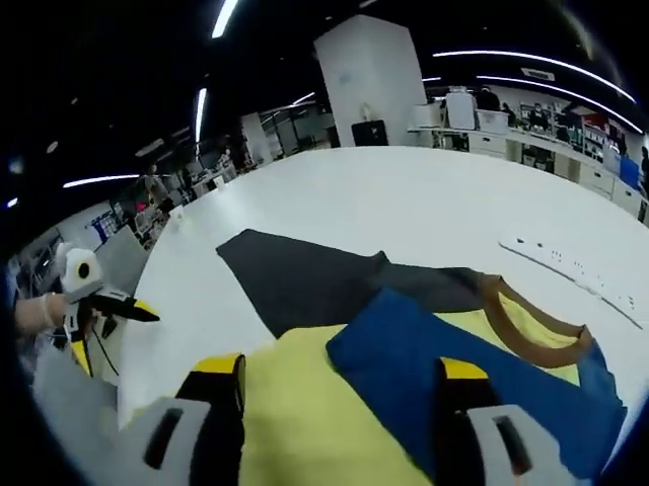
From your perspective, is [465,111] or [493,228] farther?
[465,111]

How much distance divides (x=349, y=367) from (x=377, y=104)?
2.52m

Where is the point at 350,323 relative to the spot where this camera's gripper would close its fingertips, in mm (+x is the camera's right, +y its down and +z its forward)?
(2, 0, 49)

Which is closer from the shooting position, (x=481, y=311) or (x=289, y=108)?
(x=481, y=311)

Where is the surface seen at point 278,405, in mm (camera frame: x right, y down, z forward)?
(-42, 109, 128)

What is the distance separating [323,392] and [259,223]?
1.257ft

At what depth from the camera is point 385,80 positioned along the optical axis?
1707 mm

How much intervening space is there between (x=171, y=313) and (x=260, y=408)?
228 mm

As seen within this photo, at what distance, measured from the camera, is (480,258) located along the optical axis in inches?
8.25

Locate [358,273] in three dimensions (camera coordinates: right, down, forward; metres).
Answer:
(0.026, 0.016, 0.233)

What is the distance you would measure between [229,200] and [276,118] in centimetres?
513.4

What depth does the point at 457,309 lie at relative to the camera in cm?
16.1

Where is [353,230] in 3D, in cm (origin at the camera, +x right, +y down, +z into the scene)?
(2.8, -4.3, 32.0)

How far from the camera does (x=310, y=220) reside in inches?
15.16

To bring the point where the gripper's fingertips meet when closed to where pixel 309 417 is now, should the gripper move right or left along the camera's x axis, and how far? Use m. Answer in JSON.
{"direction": "left", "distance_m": 0.029}

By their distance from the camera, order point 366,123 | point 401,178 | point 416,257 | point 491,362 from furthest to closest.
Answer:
point 366,123 → point 401,178 → point 416,257 → point 491,362

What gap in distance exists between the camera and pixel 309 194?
516 mm

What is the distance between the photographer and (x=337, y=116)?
7.734ft

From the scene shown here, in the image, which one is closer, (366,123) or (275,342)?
(275,342)

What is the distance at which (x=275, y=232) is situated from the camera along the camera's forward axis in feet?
1.24

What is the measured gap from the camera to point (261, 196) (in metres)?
0.63

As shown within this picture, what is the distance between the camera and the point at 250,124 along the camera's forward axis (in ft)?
13.98

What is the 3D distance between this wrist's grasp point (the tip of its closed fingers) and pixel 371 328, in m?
0.04

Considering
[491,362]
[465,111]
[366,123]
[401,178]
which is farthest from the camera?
[366,123]

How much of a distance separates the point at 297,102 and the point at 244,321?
5638 millimetres

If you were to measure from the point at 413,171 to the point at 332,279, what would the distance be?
0.44 meters

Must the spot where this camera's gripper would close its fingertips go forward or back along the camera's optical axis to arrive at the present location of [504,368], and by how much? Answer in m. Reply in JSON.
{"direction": "back", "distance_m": 0.024}
